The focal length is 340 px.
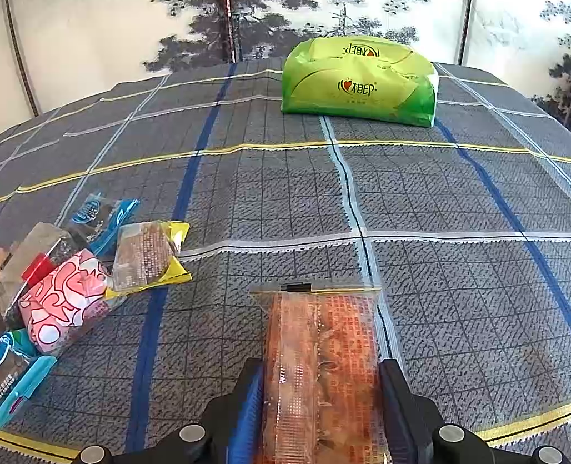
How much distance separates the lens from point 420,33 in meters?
0.598

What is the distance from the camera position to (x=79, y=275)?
14.0 centimetres

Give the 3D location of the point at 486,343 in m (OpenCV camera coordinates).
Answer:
(0.088, 0.047, 0.125)

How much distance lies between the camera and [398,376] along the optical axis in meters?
0.095

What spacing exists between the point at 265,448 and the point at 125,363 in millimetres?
79

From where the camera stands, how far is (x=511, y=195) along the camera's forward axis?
0.665ft

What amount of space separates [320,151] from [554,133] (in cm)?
29.2

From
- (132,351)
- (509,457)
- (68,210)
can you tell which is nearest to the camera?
(509,457)

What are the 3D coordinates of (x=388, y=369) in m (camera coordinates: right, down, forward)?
(0.033, 0.043, 0.099)

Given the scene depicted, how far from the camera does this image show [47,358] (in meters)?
0.115

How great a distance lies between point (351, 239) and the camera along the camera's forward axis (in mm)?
177

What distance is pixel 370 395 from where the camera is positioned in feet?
0.317

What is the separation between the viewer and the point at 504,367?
0.115m

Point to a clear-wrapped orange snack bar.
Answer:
(320,404)

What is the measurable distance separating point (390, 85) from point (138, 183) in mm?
213

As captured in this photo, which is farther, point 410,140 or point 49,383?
point 410,140

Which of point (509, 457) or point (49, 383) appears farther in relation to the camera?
point (49, 383)

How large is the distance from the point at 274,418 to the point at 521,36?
3.012 feet
